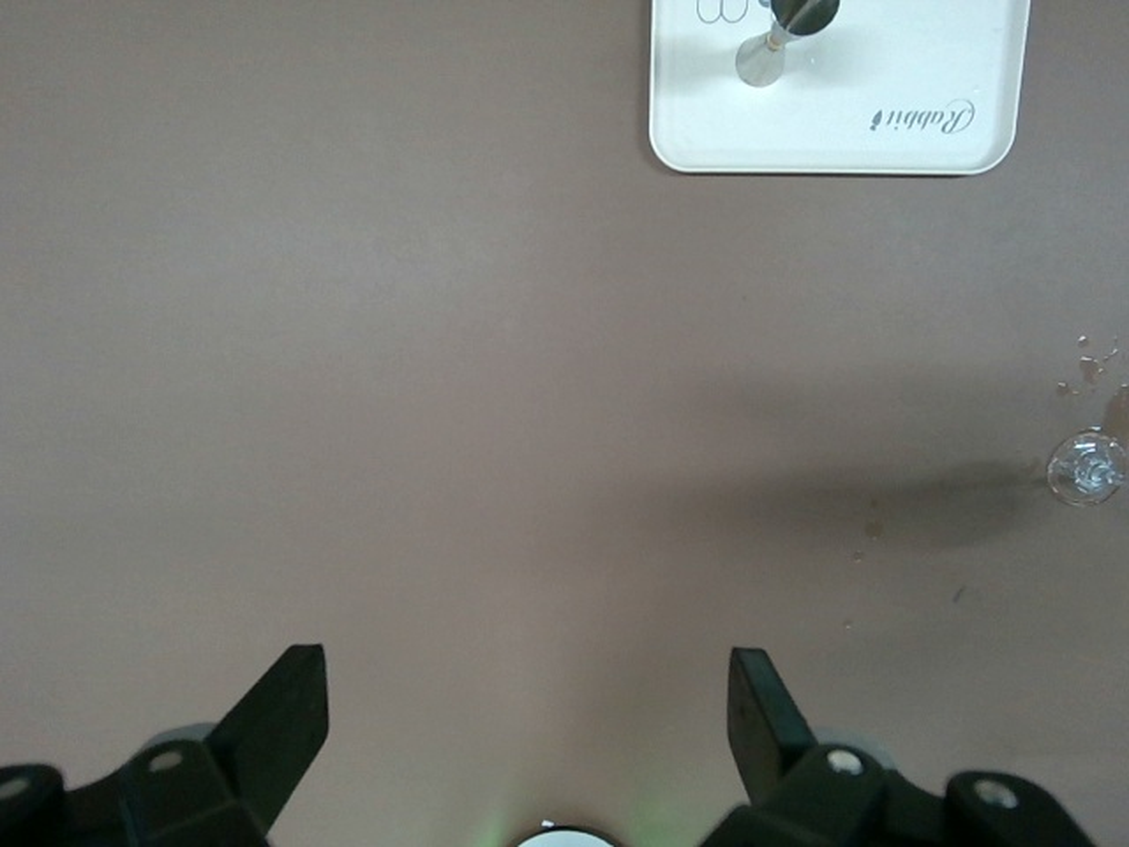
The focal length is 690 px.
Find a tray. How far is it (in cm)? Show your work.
Pixel: (918, 73)
Edges: (650, 88), (1020, 88)
Size in the image = 1020 - 650 = 370 px
True size ≈ 31.3 cm
Distance = focal length · true size / size in the image = 690 · 31.3 / 370 = 58.4 cm
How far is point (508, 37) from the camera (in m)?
0.571
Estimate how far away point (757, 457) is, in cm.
63.3
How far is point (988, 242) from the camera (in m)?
0.597
